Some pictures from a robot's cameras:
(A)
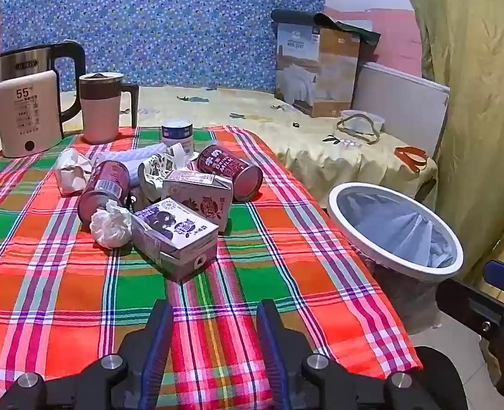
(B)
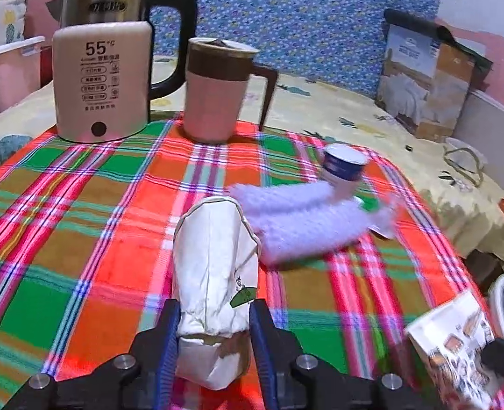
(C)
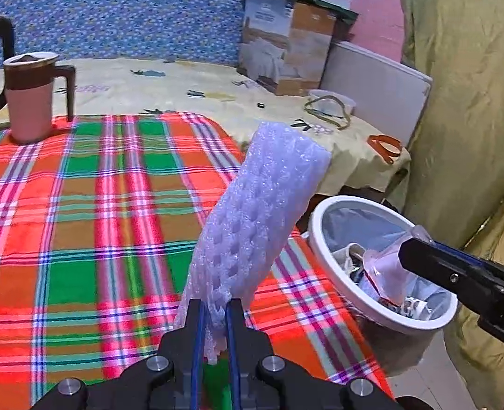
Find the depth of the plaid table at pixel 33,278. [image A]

About 19.8 centimetres

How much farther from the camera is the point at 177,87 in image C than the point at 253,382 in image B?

87.5 centimetres

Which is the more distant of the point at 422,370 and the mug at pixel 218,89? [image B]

The mug at pixel 218,89

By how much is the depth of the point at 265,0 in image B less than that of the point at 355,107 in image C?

19.8 centimetres

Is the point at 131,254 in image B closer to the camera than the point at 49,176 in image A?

Yes

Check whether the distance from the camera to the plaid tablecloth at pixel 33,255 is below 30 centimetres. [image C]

Yes

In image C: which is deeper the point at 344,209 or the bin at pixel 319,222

The point at 344,209

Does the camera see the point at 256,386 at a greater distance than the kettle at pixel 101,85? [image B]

No

